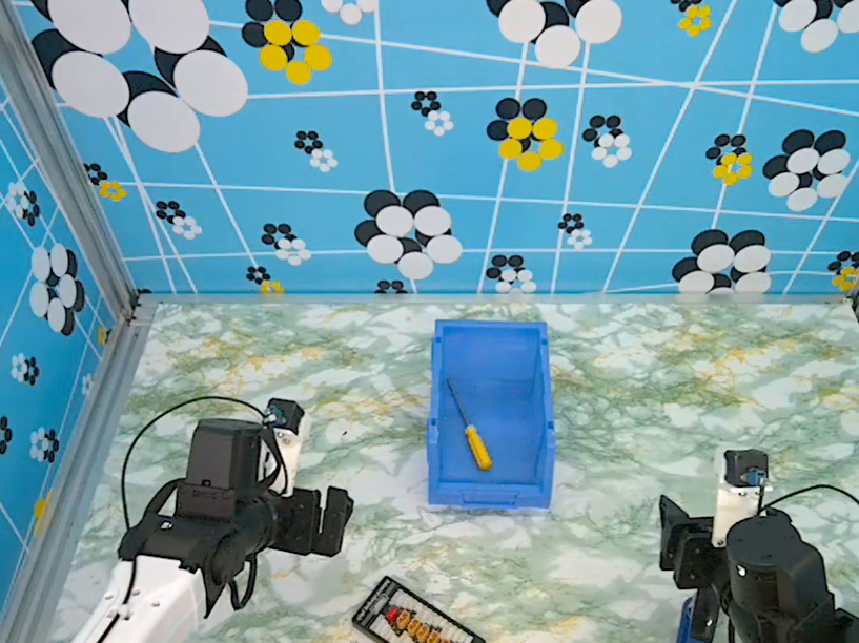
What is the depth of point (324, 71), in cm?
98.5
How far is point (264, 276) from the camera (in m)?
1.246
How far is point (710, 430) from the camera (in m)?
1.069
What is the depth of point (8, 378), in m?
0.970
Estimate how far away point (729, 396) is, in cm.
110.3
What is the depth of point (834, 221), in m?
1.139
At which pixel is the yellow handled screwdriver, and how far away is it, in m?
(476, 444), 1.039 m
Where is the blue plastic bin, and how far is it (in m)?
(494, 446), 1.069 m
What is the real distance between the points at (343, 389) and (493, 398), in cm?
21.7
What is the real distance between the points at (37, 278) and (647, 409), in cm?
84.8
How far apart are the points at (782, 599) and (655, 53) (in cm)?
67.3
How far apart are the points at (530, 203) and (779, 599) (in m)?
0.689
